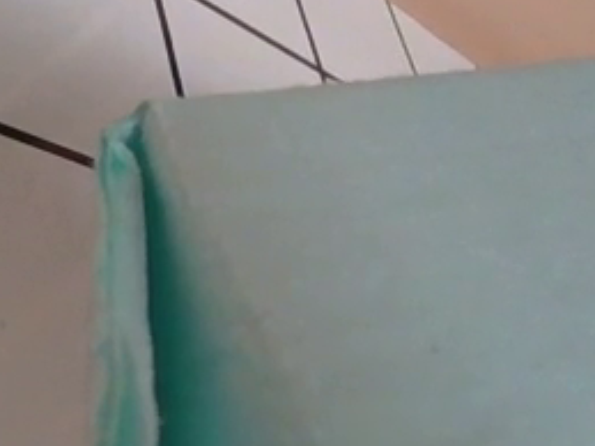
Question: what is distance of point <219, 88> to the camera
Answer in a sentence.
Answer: Looking through the camera, point <219, 88> is about 0.322 metres away.

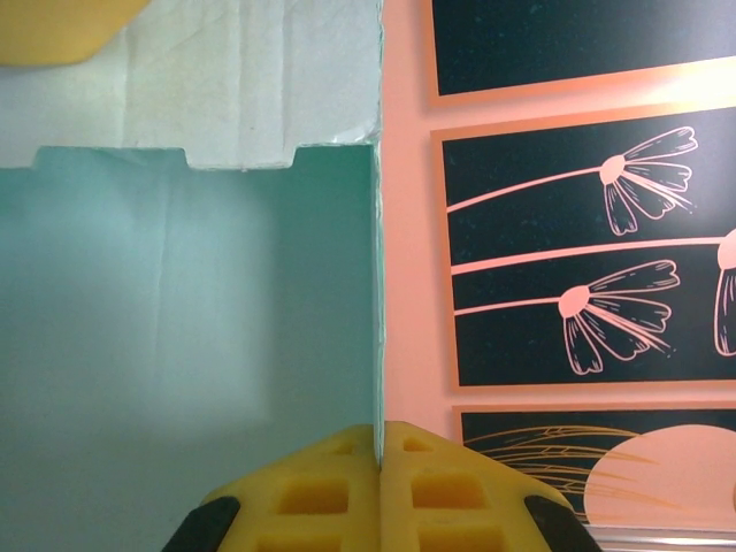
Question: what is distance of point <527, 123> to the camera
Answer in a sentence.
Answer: Looking through the camera, point <527, 123> is about 0.444 metres away.

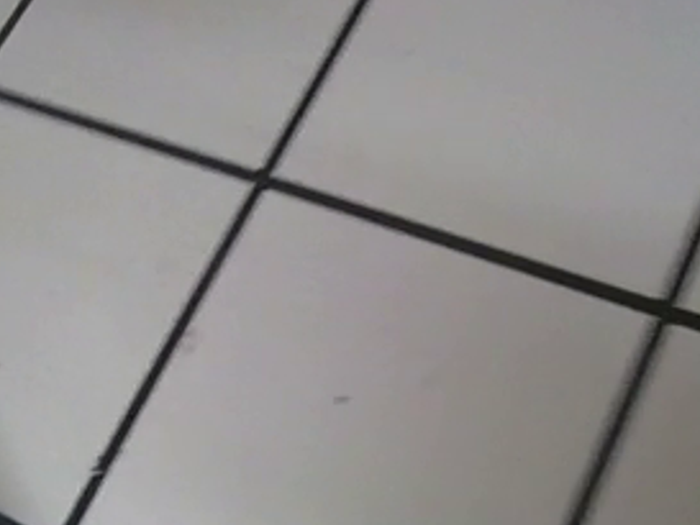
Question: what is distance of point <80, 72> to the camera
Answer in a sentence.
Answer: Looking through the camera, point <80, 72> is about 0.281 metres away.

